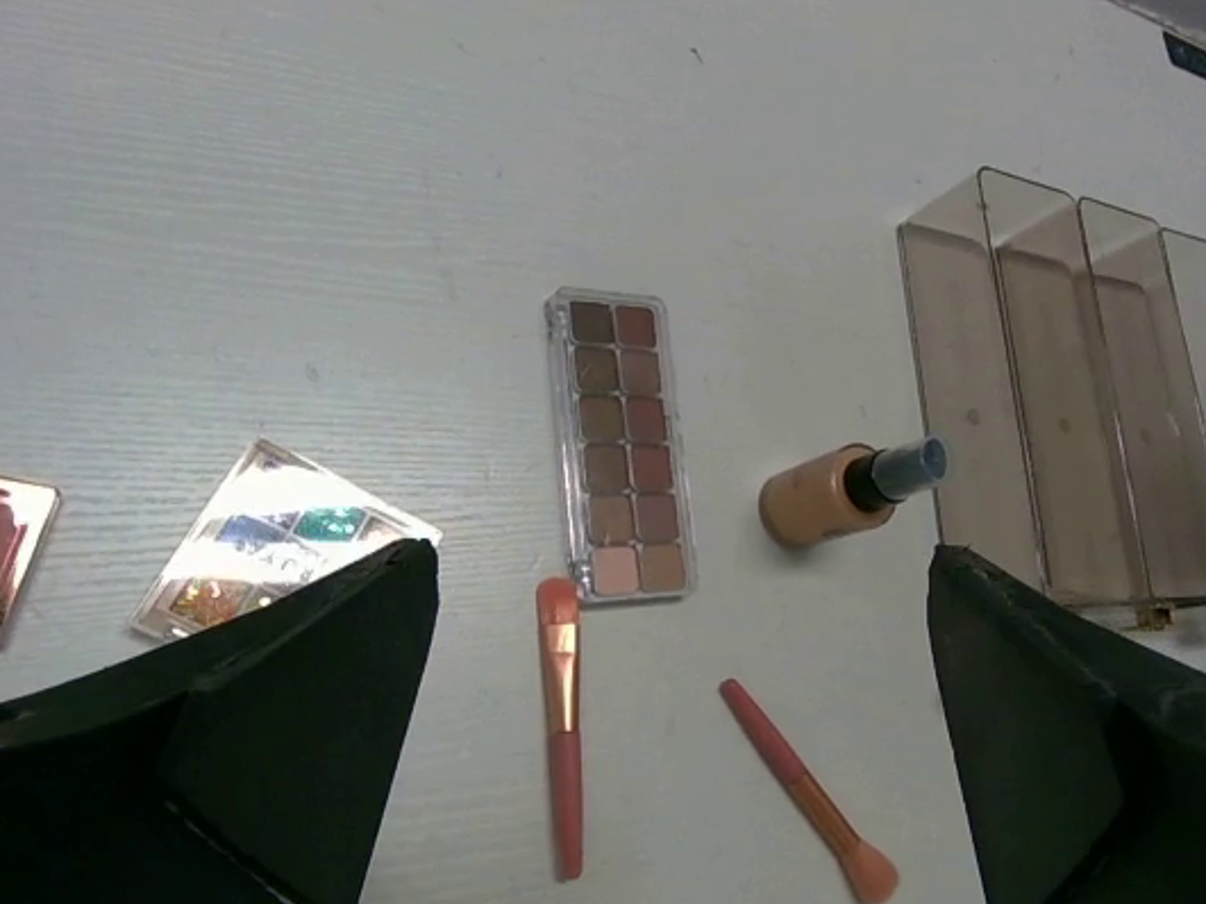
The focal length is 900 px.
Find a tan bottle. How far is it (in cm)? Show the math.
Position in the image: (846, 491)
Edges: (843, 449), (865, 528)
Size in pixels = √((865 − 843)² + (528 − 449)²) = 82 px
True size ≈ 3.3 cm
Distance from the camera = focal length × true size / size in pixels = 900 × 3.3 / 82 = 36.2 cm
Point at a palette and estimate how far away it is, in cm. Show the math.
Position in the image: (627, 525)
Edges: (605, 294), (635, 597)
Size in pixels = √((635 − 605)² + (597 − 294)²) = 304 px
True size ≈ 13.0 cm
Distance from the camera = focal length × true size / size in pixels = 900 × 13.0 / 304 = 38.5 cm
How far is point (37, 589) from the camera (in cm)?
26.2
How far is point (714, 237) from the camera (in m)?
0.429
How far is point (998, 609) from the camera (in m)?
0.112
